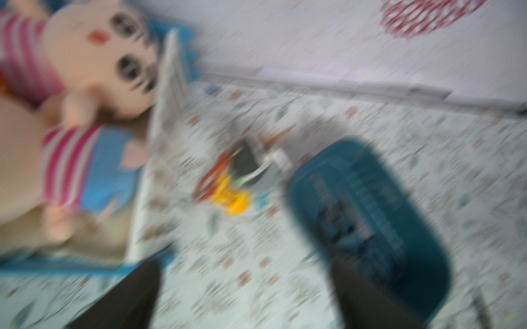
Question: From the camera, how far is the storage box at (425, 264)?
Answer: ~274 mm

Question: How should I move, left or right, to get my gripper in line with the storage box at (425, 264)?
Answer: right

